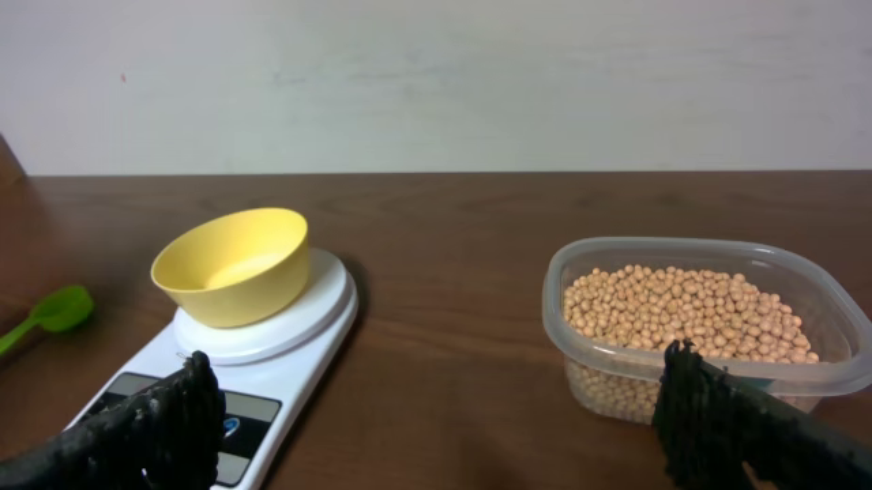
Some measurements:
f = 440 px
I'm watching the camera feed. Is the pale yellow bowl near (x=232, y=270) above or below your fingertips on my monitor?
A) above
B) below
A
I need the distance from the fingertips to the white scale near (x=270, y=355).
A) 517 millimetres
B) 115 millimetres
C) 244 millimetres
C
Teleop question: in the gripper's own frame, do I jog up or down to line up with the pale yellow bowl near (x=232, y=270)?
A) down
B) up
A
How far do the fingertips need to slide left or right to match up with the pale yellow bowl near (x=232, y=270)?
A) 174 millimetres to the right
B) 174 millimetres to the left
B
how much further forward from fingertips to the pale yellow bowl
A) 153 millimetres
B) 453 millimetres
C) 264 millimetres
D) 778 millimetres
C
